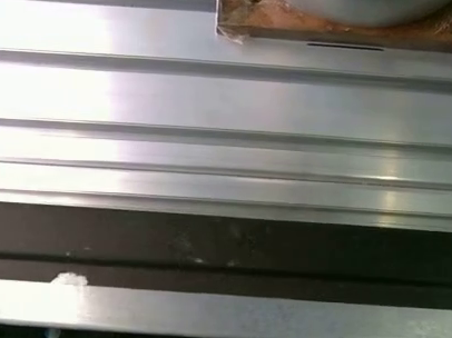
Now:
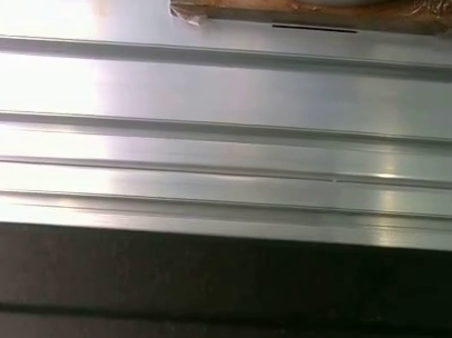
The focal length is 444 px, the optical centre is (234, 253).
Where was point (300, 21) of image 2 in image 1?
[332, 40]
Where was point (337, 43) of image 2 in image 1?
[366, 60]
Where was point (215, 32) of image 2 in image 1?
[255, 50]
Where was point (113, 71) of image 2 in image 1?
[159, 84]
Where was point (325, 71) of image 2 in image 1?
[355, 85]
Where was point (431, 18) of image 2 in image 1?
[451, 38]
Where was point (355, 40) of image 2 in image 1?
[382, 57]
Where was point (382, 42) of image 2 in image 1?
[406, 59]
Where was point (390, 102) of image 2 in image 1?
[413, 113]
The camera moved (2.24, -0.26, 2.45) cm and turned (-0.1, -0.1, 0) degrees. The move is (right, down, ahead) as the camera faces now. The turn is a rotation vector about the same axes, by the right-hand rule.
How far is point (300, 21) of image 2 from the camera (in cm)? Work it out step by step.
Same point in image 1: (332, 40)
Lens distortion: small
With the camera's turn undone = (332, 40) rotated by (0.1, 0.1, 0) degrees = (333, 39)
Parallax in x = 333 - 300 = 33 px
Pixels from centre = 333 - 234 = 99 px
Depth = (focal length × move right - pixels from centre × move ahead) / parallax = (444 × 2.24 - 99 × 2.45) / 33 = (994.56 - 242.55) / 33 = 752.01 / 33 = 22.8 cm
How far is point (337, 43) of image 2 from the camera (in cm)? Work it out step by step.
Same point in image 1: (366, 60)
Lens distortion: small
With the camera's turn undone = (366, 60) rotated by (0.1, 0.1, 0) degrees = (367, 59)
Parallax in x = 367 - 337 = 30 px
Pixels from centre = 367 - 234 = 133 px
Depth = (focal length × move right - pixels from centre × move ahead) / parallax = (444 × 2.24 - 133 × 2.45) / 30 = (994.56 - 325.85) / 30 = 668.71 / 30 = 22.3 cm
